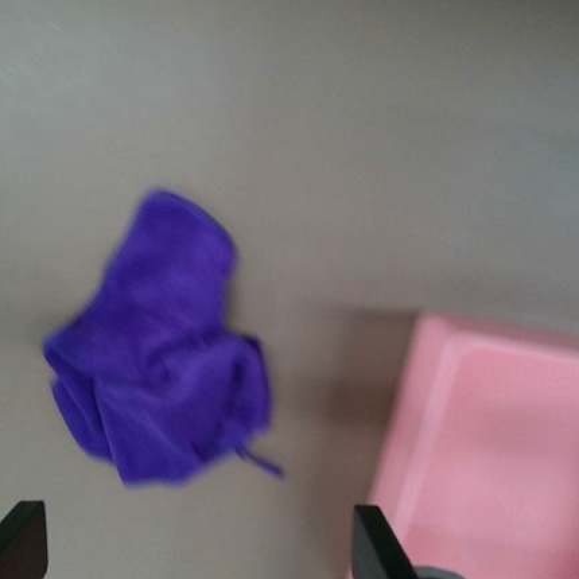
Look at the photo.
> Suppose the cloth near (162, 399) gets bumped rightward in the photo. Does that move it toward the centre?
yes
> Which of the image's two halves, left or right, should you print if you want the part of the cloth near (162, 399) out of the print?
right
